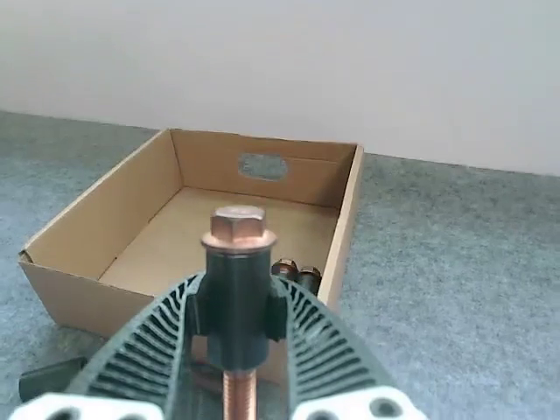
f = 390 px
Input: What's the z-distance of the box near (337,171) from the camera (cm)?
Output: about 33.3 cm
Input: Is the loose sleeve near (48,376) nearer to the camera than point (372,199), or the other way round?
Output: the loose sleeve near (48,376)
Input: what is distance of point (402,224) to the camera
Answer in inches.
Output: about 13.5 in
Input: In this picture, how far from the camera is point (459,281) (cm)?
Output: about 28.7 cm
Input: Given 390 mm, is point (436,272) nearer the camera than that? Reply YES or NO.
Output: YES
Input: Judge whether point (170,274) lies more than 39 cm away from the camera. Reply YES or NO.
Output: NO
